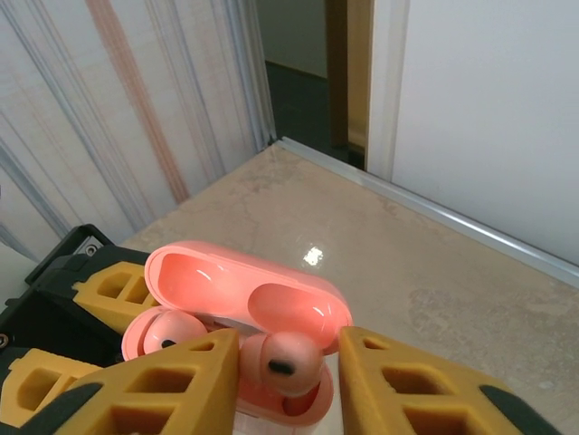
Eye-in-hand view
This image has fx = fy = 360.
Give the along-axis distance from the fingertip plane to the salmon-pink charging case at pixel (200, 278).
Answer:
Approximately 0.6 inches
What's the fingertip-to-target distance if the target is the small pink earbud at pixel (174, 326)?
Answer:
Approximately 1.3 inches
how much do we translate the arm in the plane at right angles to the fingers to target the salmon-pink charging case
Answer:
Left: 1.1 inches, up: 0.5 inches
